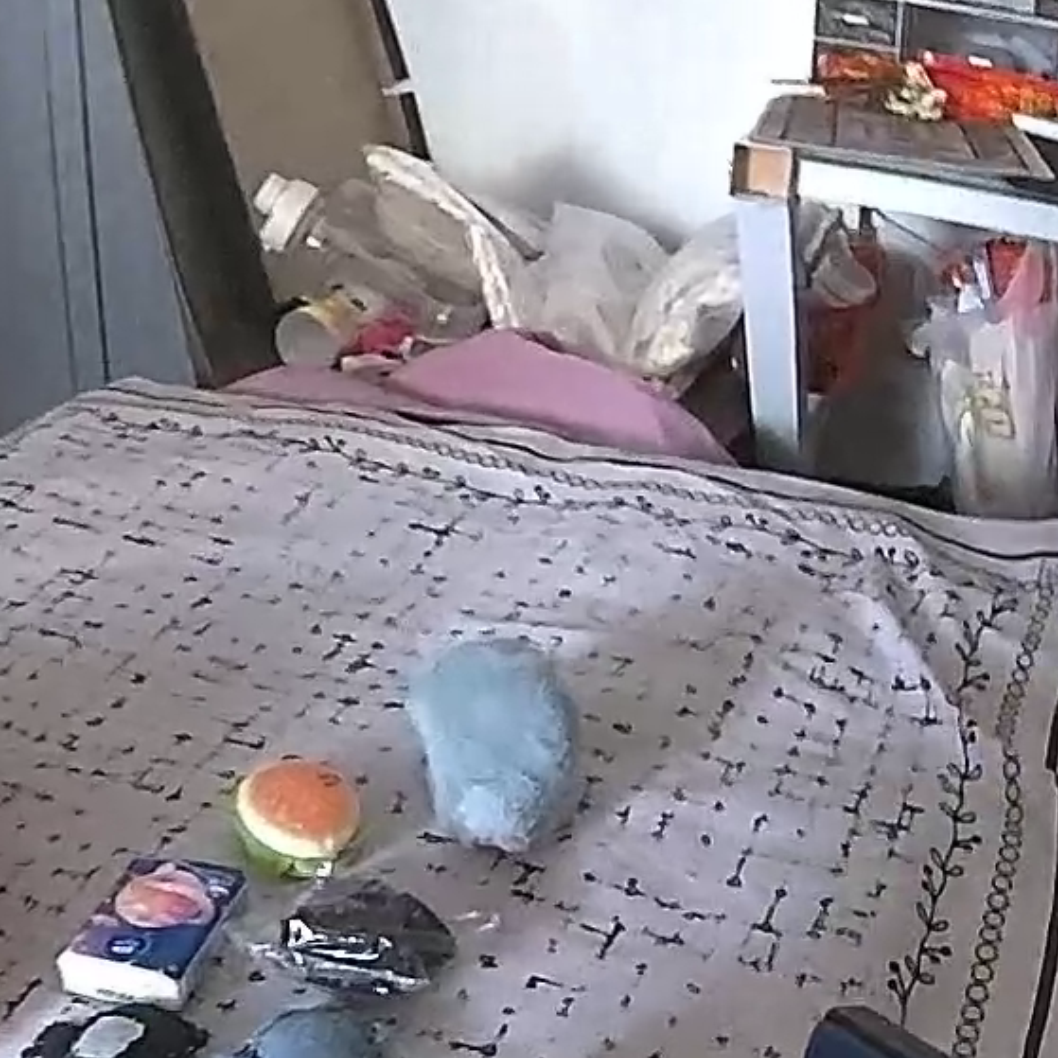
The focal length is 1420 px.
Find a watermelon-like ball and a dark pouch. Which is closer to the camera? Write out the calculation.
Watermelon-like ball: pixel (298, 816), depth ≈ 60.1 cm
Dark pouch: pixel (364, 945), depth ≈ 51.8 cm
Comparison: 51.8 < 60.1
Answer: dark pouch
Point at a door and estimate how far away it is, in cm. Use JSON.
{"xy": [0, 52], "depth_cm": 163.4}
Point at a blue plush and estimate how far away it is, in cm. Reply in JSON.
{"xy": [493, 739], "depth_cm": 58.7}
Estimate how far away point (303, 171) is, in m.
1.272
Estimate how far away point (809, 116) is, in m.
0.950
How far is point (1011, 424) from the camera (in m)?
1.115
